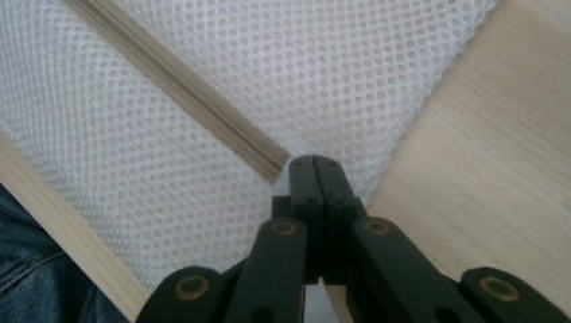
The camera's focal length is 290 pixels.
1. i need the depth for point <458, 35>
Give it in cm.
10.5 cm
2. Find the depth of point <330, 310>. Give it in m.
0.086 m
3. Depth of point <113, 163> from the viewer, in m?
0.105 m
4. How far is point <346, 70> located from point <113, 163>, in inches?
3.5 in
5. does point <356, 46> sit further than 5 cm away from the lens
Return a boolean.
true
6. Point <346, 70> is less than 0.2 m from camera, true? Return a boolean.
true
